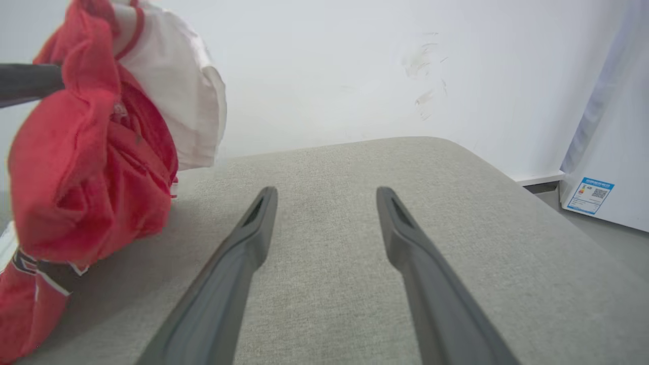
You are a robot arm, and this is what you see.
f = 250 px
**Question:** In this photo, does point [337, 252] lie less than 10 cm from the point the shot was taken from? Answer yes or no.
**Answer:** No.

**Question:** I'd like the distance from the camera to point [386, 103].
**Answer:** About 60.3 cm.

**Question:** For the log: distance between point [261, 89] and point [337, 252]?
**Answer:** About 45.1 cm.

**Question:** Distance, point [337, 176] to point [318, 223]?
**Answer:** About 10.0 cm.

**Question:** I want to know how far point [386, 103] is from point [252, 99].
**Answer:** About 31.7 cm.

**Question:** From where the camera stands, is point [337, 176] or point [318, 223] closer?
**Answer:** Point [318, 223].

